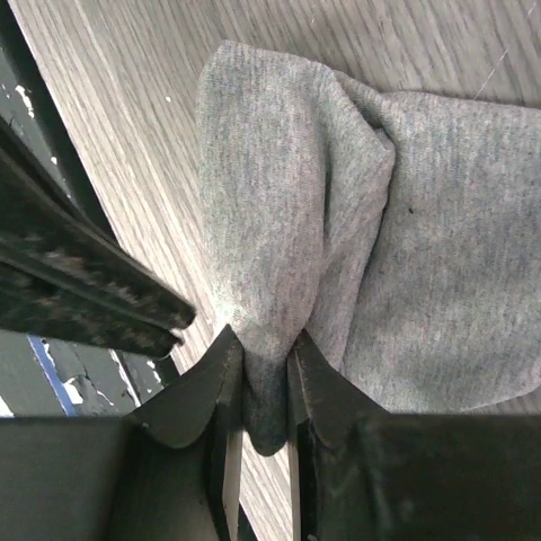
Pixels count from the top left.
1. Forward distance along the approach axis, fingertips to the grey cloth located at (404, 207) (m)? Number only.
0.014
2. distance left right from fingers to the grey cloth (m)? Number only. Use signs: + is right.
0.037
